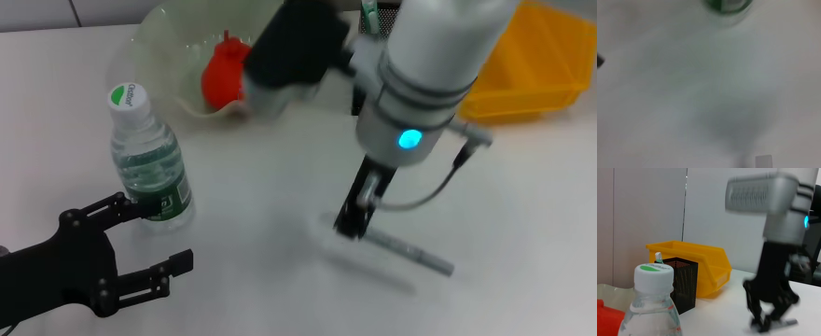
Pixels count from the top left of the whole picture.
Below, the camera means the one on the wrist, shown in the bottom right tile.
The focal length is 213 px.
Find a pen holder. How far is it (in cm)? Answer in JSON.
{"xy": [683, 281], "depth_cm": 45.2}
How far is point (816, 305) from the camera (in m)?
0.585
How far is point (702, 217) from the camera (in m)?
0.921
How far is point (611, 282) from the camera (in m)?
0.594
